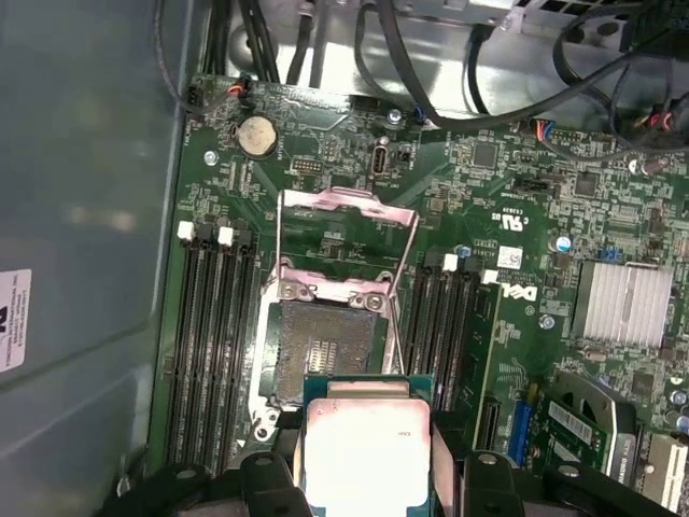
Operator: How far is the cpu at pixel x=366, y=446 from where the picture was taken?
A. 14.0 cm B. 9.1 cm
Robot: A
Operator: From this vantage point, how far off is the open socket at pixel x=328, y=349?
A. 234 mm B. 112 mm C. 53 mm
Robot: A
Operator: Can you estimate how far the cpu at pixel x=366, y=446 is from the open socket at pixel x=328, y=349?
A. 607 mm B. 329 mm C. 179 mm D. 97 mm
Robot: D
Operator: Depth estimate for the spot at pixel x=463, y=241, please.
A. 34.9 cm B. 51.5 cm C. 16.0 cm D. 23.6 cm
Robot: D
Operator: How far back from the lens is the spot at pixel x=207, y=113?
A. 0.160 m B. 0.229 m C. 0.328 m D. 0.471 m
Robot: B
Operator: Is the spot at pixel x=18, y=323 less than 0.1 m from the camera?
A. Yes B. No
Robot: B
